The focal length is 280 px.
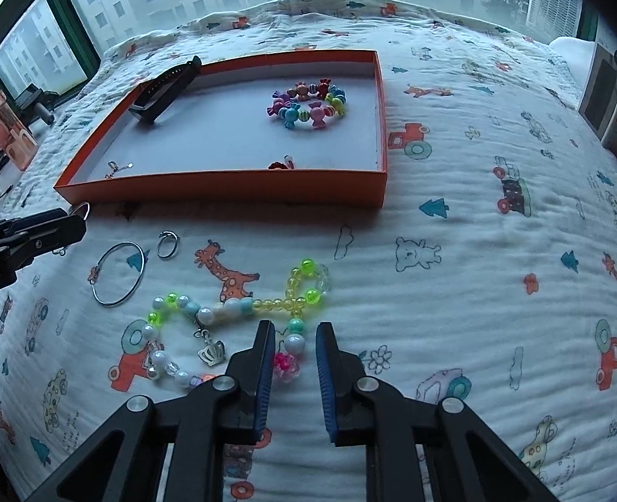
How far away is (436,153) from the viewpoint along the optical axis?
0.181 meters

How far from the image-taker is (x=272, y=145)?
201mm

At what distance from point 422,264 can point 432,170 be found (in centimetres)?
7.4

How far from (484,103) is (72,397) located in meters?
0.420

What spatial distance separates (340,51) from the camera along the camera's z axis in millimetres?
233

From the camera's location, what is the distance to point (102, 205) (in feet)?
0.659

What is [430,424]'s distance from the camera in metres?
0.056

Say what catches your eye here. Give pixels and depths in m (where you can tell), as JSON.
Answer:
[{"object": "silver ring", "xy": [168, 244]}, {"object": "animal-print quilt", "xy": [498, 281], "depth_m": 0.129}, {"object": "black wristband", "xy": [163, 91]}, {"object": "white box", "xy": [613, 98]}, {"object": "candy-bead bracelet", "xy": [308, 105]}, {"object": "orange bottle", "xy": [5, 128]}]

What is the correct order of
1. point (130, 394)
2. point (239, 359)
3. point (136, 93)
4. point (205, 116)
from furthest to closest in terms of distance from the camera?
point (136, 93), point (205, 116), point (130, 394), point (239, 359)

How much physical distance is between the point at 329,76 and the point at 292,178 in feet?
0.586

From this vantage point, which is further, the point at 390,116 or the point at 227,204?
the point at 390,116

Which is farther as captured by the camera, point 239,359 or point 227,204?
point 227,204

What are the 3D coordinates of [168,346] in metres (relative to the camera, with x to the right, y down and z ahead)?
(-0.075, 0.051, 0.132)

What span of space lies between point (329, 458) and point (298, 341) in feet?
0.187

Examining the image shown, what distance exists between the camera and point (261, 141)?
0.677 ft

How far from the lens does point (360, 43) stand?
29.9cm

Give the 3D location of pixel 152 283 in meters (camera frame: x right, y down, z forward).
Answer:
(-0.095, 0.020, 0.154)

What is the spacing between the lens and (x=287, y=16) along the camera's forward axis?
1.202ft
